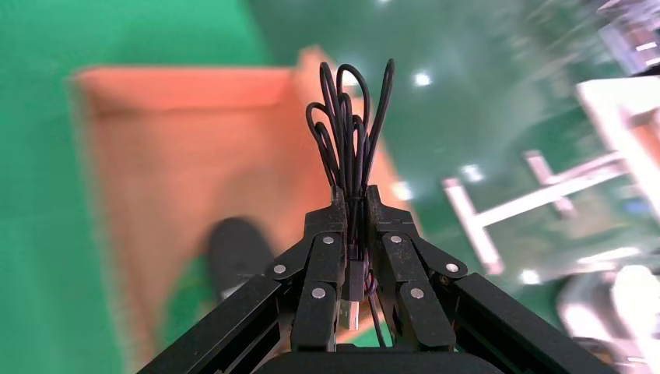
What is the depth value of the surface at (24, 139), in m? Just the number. 0.332
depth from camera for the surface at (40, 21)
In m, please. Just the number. 0.388
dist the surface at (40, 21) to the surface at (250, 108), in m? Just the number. 0.251
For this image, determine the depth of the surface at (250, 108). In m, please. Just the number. 0.449
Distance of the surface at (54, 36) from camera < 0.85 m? yep
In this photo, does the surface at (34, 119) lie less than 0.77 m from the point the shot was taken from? yep
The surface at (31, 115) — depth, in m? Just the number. 0.343
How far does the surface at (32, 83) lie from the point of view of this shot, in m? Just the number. 0.356
